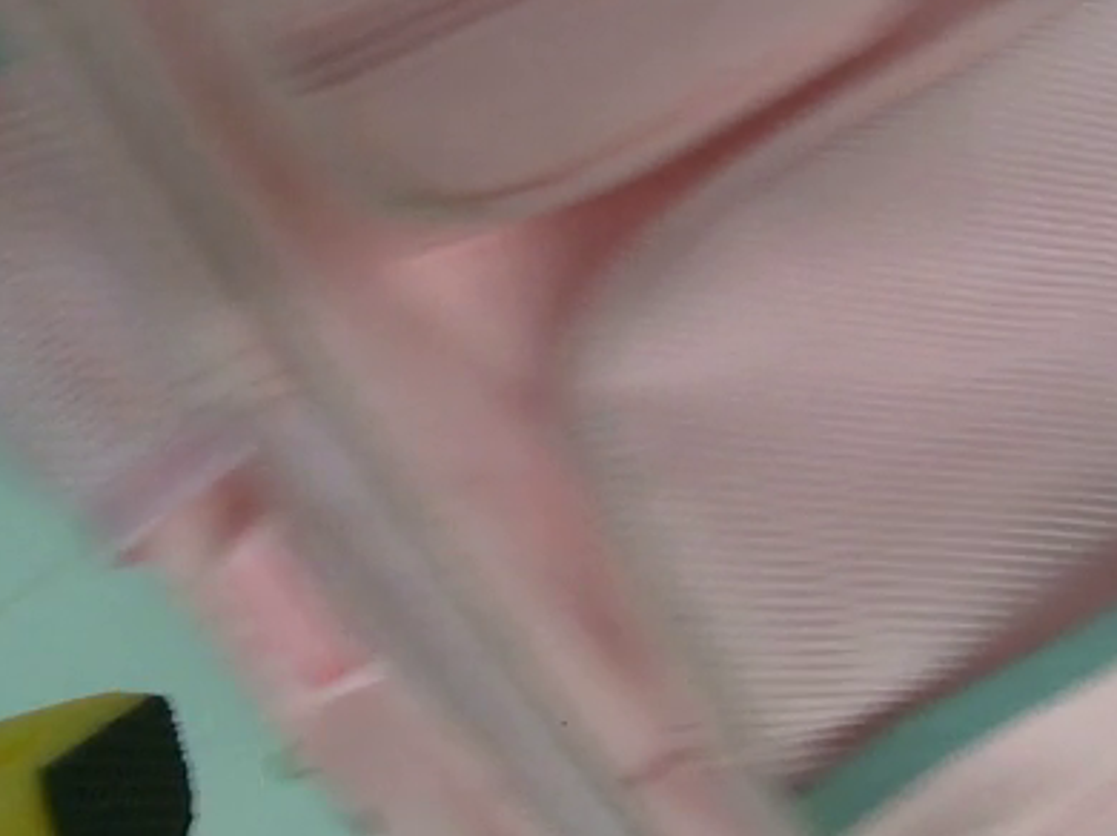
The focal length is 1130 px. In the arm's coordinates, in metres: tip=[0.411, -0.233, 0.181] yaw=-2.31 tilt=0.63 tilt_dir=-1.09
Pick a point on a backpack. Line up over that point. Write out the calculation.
Backpack: pixel (814, 244)
Where the gripper would land: (612, 620)
Gap right in the picture ≈ 0.032 m
Gap up in the picture ≈ 0.058 m
Picture right, in the arm's axes = (cos(yaw), sin(yaw)) = (cos(-2.31), sin(-2.31)) = (-0.674, -0.739)
Picture up, in the arm's axes = (-sin(yaw), cos(yaw)) = (0.739, -0.674)
Move = gap right × picture right + gap up × picture up = 0.032 × (-0.674, -0.739) + 0.058 × (0.739, -0.674) = (0.021, -0.063) m
New position = tip + move = (0.411, -0.233) + (0.021, -0.063) = (0.432, -0.296) m
Length of the move = √(0.021² + (-0.063)²) = 0.066 m
Already lined up (within 0.02 m)? 0.066 ≥ 0.02, so no
